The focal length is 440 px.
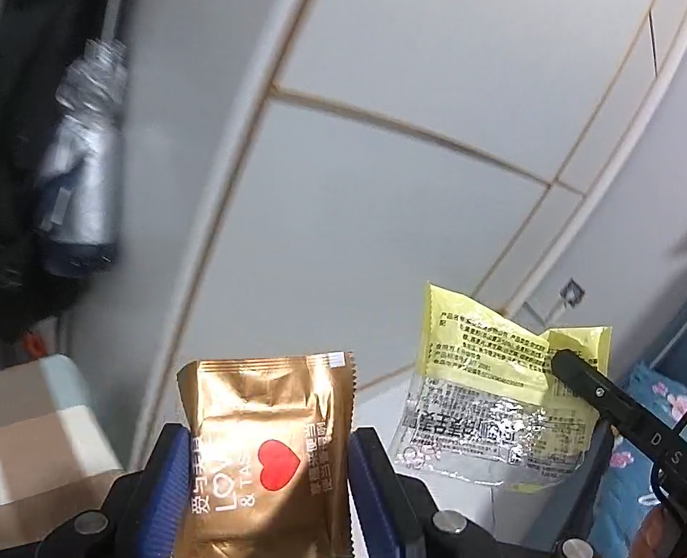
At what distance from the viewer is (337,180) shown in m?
0.393

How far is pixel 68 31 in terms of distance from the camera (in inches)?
11.79

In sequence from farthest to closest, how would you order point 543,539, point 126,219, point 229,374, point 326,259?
point 543,539
point 326,259
point 126,219
point 229,374

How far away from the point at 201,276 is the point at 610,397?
31.2cm

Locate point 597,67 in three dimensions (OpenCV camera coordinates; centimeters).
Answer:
(46.4, -38.1, 62.9)

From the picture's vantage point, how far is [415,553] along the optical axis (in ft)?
0.227

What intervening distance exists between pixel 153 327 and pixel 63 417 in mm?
123

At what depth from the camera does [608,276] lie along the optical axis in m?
1.468

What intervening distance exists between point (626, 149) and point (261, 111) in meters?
1.439

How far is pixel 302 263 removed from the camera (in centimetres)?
45.0

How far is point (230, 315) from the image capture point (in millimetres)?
427

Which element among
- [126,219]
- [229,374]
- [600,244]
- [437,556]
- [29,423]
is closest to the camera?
[437,556]

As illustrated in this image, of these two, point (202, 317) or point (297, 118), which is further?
point (202, 317)

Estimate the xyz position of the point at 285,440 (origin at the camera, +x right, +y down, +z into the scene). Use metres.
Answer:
(-0.015, 0.043, 0.111)

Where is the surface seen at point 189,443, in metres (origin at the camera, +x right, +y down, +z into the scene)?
(-0.039, 0.042, 0.103)

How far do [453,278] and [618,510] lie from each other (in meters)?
0.535

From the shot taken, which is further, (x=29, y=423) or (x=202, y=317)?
(x=202, y=317)

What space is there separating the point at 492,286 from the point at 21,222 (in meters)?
1.084

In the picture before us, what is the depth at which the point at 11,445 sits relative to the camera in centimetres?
24.3

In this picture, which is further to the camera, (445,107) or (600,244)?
(600,244)

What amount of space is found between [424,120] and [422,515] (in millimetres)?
403

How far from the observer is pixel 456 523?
7.6cm

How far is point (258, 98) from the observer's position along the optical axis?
27.3 centimetres
